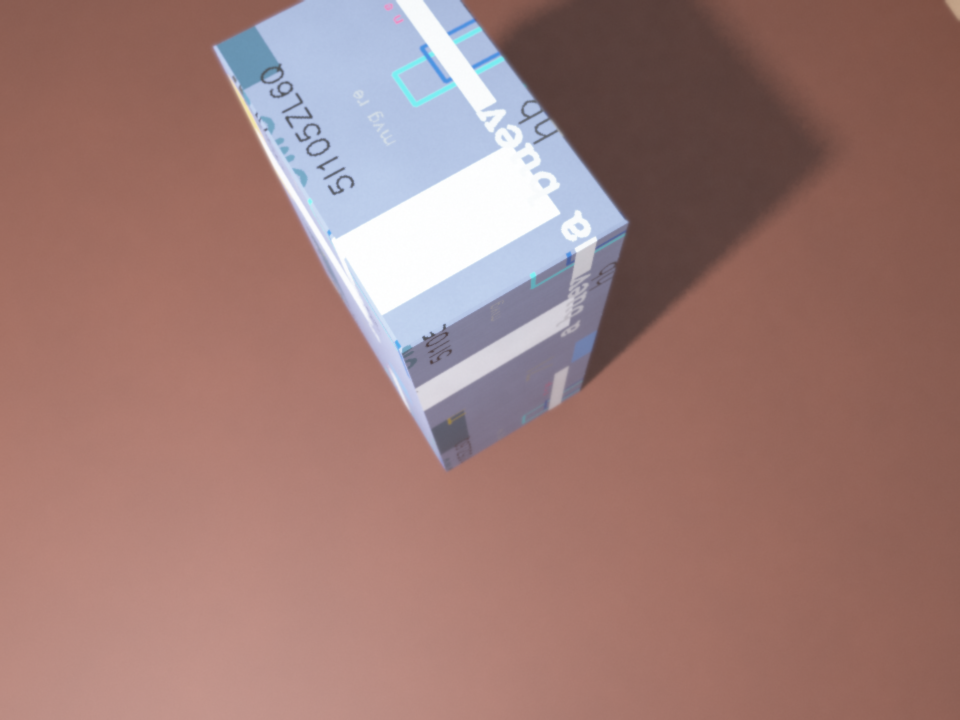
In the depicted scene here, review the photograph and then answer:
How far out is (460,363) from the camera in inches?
9.02

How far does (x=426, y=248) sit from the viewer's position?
20.5 cm

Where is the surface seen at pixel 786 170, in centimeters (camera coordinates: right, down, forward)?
(14.1, -8.7, 38.2)

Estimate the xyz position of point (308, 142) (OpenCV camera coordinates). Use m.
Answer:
(-0.045, -0.057, 0.216)

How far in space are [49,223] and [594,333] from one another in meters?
0.27

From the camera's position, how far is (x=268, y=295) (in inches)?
14.59

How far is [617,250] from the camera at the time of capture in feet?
0.72

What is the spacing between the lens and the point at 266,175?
15.35 inches

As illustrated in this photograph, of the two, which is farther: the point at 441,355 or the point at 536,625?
the point at 536,625

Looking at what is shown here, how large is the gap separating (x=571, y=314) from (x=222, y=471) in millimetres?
177

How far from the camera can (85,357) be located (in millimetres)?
364

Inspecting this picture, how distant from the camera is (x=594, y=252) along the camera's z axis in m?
0.21

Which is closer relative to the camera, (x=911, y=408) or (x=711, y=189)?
(x=911, y=408)

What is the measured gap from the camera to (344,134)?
0.22 metres

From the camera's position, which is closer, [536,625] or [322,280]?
[536,625]

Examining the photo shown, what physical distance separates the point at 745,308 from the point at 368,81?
0.21 metres

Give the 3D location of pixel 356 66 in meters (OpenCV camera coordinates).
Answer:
(-0.033, -0.079, 0.223)

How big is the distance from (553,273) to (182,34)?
0.996ft

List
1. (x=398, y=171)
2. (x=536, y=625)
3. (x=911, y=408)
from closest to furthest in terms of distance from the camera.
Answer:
(x=398, y=171) < (x=536, y=625) < (x=911, y=408)

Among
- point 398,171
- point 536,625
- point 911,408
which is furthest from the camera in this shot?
point 911,408

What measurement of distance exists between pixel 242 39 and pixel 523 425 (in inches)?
7.31

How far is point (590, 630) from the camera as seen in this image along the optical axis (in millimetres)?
321

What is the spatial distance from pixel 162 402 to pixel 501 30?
240 mm
